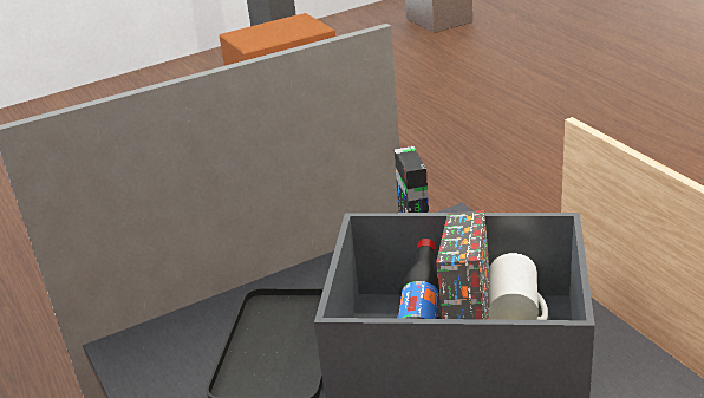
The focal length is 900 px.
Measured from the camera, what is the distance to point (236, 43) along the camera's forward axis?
2.678 m

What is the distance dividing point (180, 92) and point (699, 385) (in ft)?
3.565

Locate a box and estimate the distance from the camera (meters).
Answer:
(464, 267), 1.303 meters

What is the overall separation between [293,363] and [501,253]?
0.400m

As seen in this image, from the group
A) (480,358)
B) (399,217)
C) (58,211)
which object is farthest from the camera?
(58,211)

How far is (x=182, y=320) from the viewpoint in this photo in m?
1.613

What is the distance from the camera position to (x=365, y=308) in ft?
5.205

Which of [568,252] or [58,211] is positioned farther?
[58,211]

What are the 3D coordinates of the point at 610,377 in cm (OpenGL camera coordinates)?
(40.6, -28.1, -138.0)

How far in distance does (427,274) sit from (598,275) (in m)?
0.727

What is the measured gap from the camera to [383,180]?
82.80 inches

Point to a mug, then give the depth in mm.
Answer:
(514, 289), 1403 mm

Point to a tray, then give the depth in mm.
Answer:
[269, 352], 1508 mm

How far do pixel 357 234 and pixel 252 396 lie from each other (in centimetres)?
33.1

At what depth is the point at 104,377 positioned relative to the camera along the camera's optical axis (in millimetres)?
1500

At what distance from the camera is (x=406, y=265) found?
157.8 centimetres

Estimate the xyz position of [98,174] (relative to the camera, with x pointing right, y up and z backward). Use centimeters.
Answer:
(-48.6, 4.7, -176.1)

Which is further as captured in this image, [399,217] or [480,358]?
[399,217]

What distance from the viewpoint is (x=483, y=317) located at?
1323 mm

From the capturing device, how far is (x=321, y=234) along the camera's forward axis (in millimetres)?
2083
